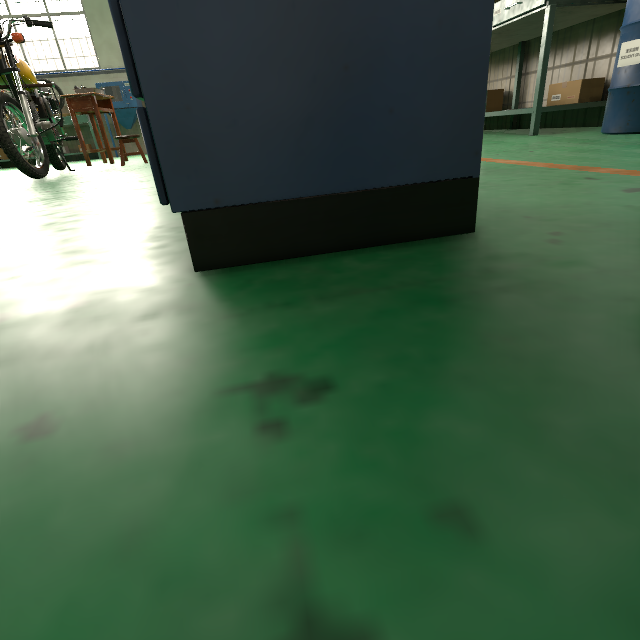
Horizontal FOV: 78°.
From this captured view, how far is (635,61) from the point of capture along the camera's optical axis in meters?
1.835

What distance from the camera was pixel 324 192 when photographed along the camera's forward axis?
51.9 cm

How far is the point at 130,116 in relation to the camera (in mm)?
7840

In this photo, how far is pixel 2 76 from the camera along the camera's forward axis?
2989 mm

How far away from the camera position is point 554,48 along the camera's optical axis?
300.7 centimetres

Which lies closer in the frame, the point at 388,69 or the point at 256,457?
the point at 256,457

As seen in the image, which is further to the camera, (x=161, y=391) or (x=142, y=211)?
(x=142, y=211)

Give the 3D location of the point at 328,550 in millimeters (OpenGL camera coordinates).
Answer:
(4, -97, -165)

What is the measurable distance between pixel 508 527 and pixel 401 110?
482mm

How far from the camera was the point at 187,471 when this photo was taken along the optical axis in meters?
0.211

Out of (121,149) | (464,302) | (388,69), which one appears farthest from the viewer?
(121,149)

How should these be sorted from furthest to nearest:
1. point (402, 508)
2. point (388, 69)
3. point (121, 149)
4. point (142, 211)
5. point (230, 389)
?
point (121, 149) > point (142, 211) > point (388, 69) > point (230, 389) > point (402, 508)

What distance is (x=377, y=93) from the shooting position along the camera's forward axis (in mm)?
482

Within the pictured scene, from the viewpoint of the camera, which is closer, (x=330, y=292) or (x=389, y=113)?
(x=330, y=292)

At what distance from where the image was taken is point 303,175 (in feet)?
1.657

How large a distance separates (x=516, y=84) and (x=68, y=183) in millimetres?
3559

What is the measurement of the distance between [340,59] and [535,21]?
2987 mm

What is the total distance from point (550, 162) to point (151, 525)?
1453 mm

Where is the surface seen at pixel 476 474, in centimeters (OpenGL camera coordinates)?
(7.7, -7.6, -19.3)

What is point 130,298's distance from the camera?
18.17 inches

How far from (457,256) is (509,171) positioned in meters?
0.824

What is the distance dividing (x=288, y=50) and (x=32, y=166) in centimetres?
329.2

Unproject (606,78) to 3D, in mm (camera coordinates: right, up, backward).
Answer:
(1921, 1619, -2637)
